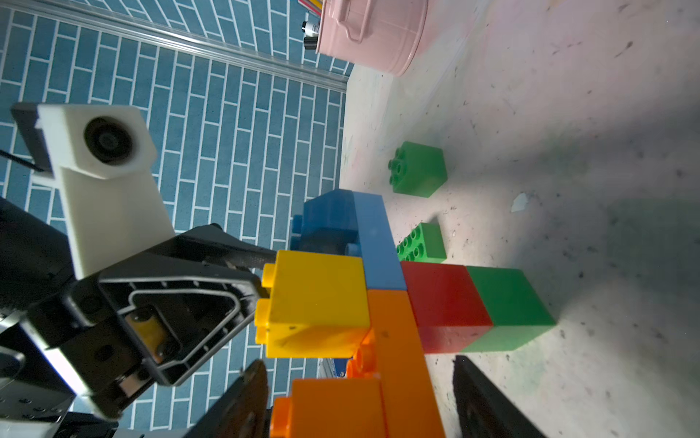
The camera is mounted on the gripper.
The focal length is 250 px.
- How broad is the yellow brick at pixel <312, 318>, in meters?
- around 0.042 meters
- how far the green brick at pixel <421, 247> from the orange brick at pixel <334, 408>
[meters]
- around 0.159 meters
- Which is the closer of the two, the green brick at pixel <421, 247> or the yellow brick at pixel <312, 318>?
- the yellow brick
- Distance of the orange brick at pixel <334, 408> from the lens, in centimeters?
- around 6.9 centimeters
